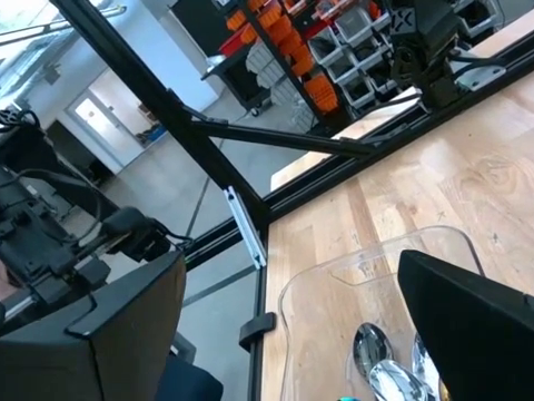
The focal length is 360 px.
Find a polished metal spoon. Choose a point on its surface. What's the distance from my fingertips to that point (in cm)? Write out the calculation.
Where the fingertips would meet: pixel (291, 264), depth ≈ 10.9 cm
Polished metal spoon: pixel (372, 344), depth ≈ 34.0 cm
Ahead = object depth − fingertip depth = 34.0 − 10.9 = 23.1 cm
Right of the fingertips ≈ 10.0 cm
Down from the fingertips ≈ 11.6 cm
Total distance = √(ahead² + right² + down²) = √(23.1² + 10.0² + 11.6²) = 27.7 cm
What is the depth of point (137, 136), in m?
5.101
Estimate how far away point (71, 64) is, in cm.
467.5
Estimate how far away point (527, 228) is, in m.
0.348
